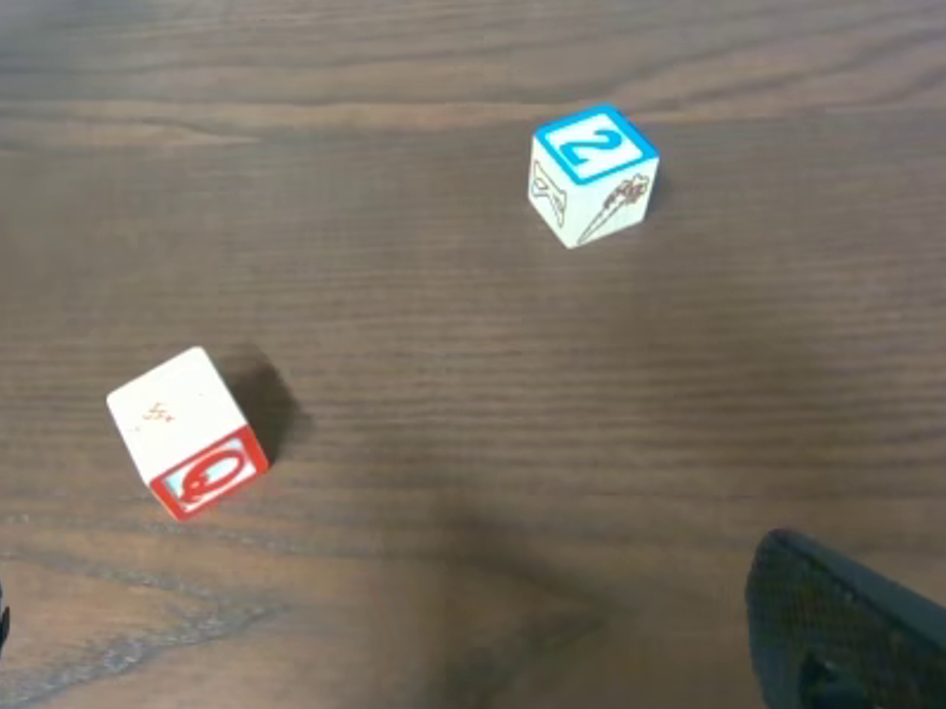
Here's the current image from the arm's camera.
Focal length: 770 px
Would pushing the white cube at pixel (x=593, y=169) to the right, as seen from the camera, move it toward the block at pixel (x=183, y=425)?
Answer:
no
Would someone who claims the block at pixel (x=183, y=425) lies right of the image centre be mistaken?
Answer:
yes
